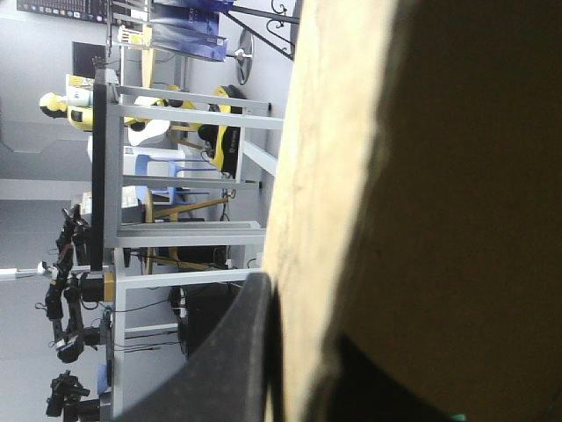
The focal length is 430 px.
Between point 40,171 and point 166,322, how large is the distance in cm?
356.4

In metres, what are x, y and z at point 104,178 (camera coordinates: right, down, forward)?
(-0.791, -0.048, 1.995)

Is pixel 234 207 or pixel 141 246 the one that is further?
pixel 234 207

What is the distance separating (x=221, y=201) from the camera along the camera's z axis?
405.8cm

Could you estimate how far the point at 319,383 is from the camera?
6.7 cm

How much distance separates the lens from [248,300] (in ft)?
0.32

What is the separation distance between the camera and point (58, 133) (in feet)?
17.86

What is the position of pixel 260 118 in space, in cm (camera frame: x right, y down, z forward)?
(-8.6, -36.5, 222.4)

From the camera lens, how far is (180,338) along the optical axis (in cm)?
272.1

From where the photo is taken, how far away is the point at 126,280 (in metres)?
2.19

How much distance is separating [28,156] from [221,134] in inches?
126.80

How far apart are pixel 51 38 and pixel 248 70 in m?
2.85

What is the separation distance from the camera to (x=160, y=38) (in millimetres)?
2542

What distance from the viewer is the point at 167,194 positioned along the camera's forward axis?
14.581 feet

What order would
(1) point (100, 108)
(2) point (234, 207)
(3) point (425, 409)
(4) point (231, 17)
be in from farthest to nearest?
(2) point (234, 207)
(4) point (231, 17)
(1) point (100, 108)
(3) point (425, 409)

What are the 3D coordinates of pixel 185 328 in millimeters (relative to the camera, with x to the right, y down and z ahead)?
(-548, 833, 2615)

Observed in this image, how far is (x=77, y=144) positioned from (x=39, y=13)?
1559mm

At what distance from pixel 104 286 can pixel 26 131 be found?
156.86 inches

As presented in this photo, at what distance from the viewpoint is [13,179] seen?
545.7 centimetres

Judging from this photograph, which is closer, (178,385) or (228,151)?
(178,385)

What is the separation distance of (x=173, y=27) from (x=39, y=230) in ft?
11.30

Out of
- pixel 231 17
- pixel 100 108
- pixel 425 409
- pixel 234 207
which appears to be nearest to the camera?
pixel 425 409
